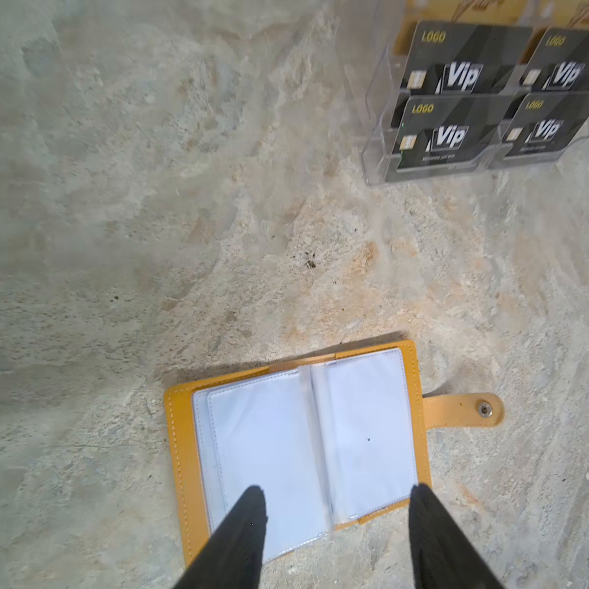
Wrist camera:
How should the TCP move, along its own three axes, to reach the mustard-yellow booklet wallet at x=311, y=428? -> Left 0.7 inches, down 2.5 inches and forward 3.4 inches.
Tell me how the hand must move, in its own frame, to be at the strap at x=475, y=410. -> Right 3.6 inches, down 2.6 inches and forward 4.1 inches.
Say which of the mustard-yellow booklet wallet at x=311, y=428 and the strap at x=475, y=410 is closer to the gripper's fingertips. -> The mustard-yellow booklet wallet.
